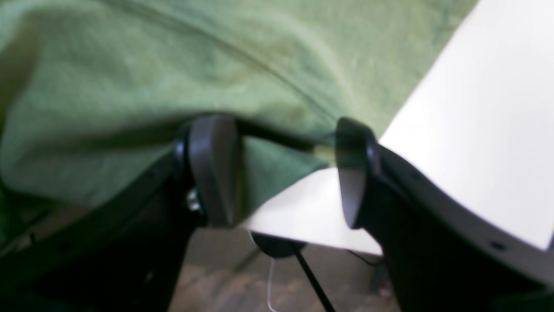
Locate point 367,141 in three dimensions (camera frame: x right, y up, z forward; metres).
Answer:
(0.029, 0.005, 0.082)

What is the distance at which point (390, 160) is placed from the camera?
0.264ft

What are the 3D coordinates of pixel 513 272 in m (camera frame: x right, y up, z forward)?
(0.042, -0.021, 0.044)

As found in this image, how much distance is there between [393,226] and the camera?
0.243ft

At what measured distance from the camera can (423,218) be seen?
2.44 inches

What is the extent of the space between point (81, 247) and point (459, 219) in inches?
3.19

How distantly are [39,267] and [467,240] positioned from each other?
0.271 ft

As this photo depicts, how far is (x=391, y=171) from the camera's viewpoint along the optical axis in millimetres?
76

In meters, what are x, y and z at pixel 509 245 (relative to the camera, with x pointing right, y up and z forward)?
(0.047, -0.018, 0.051)

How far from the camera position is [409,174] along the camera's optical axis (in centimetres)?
7.4

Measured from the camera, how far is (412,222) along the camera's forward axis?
6.6 cm

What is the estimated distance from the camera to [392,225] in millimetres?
74

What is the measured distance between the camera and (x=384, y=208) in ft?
0.25

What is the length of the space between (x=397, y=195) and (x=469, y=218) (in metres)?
0.02

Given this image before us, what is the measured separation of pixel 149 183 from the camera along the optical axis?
76 mm
